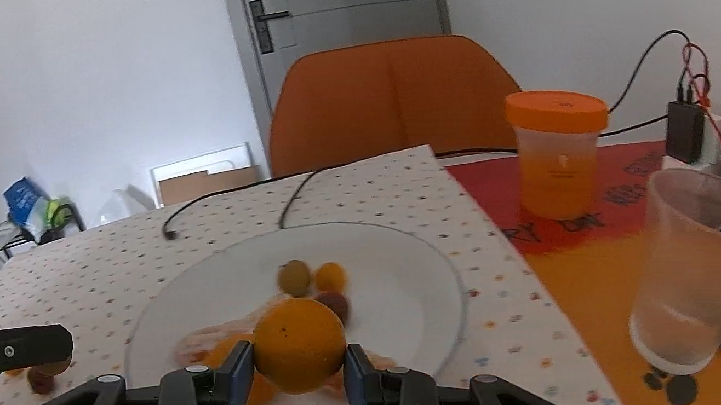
The estimated depth of the white plate from the camera is 26 cm.
Given the frosted plastic cup at [558, 128] and the orange at [299, 345], the farther one from the lens is the frosted plastic cup.
The physical width of the orange at [299, 345] comes out to 3 cm.
